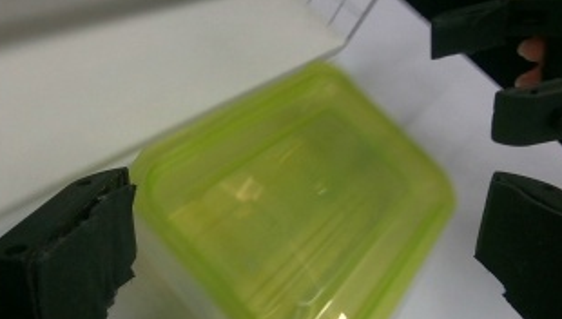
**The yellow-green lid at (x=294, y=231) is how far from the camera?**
The camera is 21.7 cm from the yellow-green lid at (x=294, y=231).

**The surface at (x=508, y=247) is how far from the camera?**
The camera is 8.5 cm from the surface at (x=508, y=247).

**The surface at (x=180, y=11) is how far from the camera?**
The camera is 26.7 cm from the surface at (x=180, y=11).

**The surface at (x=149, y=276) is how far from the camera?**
The camera is 17.3 cm from the surface at (x=149, y=276).

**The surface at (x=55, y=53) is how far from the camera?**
The camera is 20.4 cm from the surface at (x=55, y=53).

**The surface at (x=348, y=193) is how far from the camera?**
The camera is 25.0 cm from the surface at (x=348, y=193).

